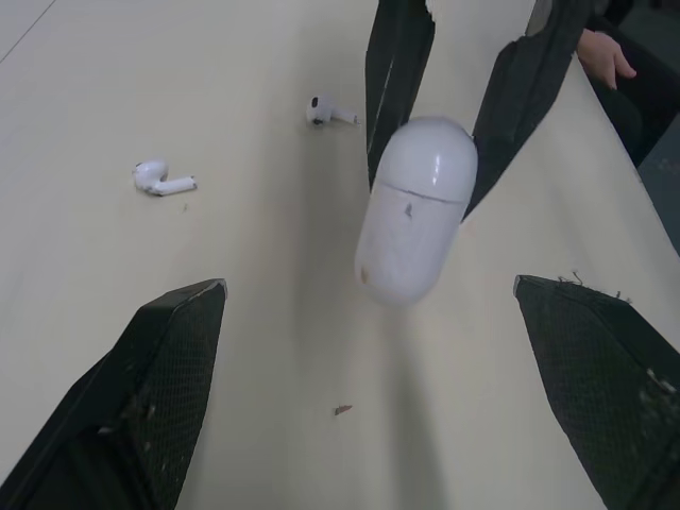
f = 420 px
does the camera sit more than 10 cm from the point at [168, 390]
no

does the camera sit more than 43 cm from the point at [159, 225]
no

does the camera sit more than 9.2 cm from the point at [169, 438]
no

does the camera sit more than 11 cm from the point at [421, 165]
no

does the camera sit more than 50 cm from the point at [294, 99]
no

